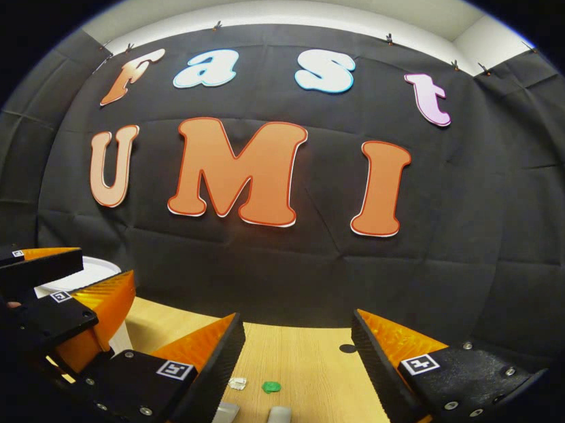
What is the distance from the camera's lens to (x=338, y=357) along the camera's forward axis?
17.71 inches

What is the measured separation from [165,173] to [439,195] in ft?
2.98

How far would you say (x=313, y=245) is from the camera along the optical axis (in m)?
0.62

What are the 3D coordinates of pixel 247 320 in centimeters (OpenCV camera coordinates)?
(-12.0, 41.3, 64.5)

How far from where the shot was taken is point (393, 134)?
60.2 cm

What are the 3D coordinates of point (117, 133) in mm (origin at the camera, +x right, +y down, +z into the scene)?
(-639, -351, 614)

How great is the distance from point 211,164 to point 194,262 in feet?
1.15

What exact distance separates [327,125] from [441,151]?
0.42m

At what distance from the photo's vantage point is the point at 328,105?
0.61m

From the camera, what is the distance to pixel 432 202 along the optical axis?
595mm

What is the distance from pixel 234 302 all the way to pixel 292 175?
1.602 ft

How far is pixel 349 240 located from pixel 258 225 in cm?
27.2

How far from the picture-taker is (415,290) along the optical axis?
59.4cm

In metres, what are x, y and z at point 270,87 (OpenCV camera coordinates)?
(-0.042, -0.471, 0.619)

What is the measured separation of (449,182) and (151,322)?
1.13 metres

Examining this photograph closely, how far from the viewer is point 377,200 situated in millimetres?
606

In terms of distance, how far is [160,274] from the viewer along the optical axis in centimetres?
64.8

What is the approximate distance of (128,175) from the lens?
2.049ft
